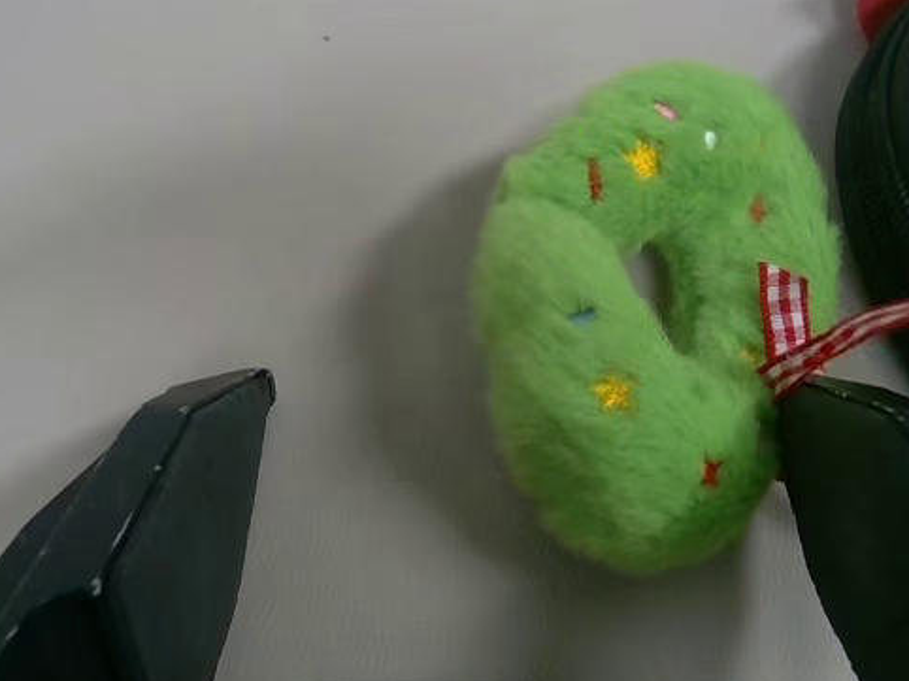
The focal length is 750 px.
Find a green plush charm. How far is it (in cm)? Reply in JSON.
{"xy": [632, 421], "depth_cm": 9.2}
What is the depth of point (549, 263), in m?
0.098
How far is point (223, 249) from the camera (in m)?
0.122
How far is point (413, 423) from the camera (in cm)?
11.1
